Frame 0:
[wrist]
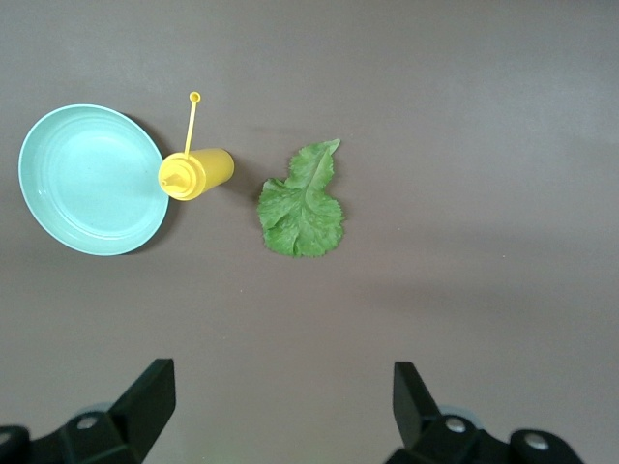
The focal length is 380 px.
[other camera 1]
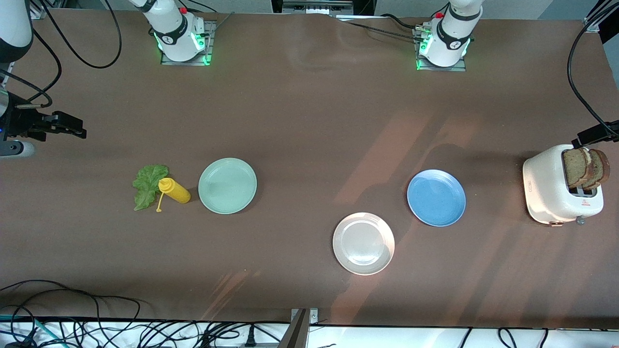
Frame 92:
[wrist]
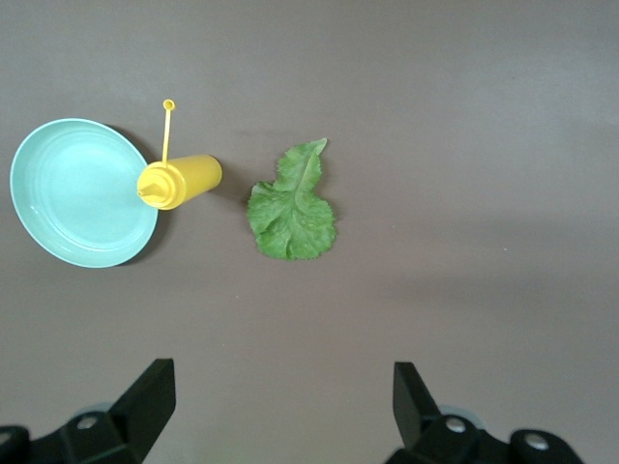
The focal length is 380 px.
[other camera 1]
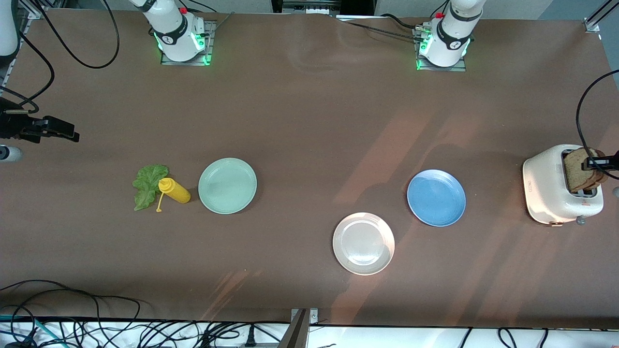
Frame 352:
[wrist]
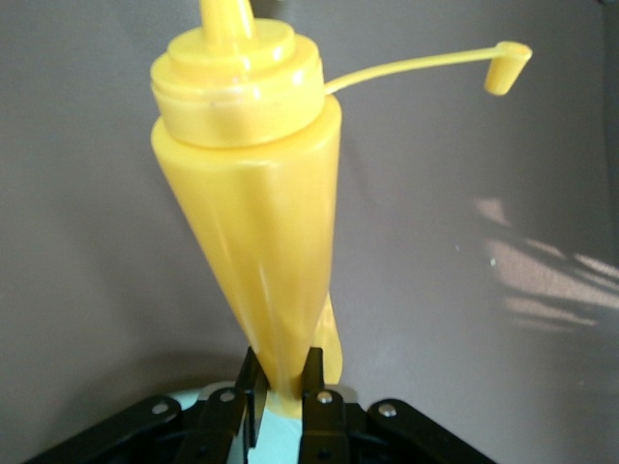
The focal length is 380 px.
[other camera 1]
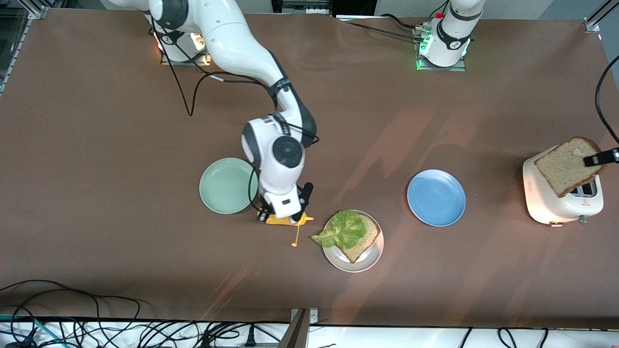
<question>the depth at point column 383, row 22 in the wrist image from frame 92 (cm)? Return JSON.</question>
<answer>{"estimate_cm": 44.6}</answer>
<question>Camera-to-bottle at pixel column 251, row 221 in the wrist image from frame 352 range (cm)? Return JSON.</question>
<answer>{"estimate_cm": 10.1}</answer>
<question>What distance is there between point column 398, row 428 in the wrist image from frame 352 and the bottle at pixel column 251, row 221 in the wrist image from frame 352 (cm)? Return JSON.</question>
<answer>{"estimate_cm": 6.8}</answer>
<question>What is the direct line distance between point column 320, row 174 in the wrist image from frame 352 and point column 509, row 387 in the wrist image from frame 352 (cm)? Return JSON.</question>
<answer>{"estimate_cm": 33.6}</answer>
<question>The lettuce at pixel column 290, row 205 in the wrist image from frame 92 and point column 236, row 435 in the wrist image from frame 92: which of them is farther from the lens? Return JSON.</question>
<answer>{"estimate": "point column 236, row 435 in the wrist image from frame 92"}</answer>
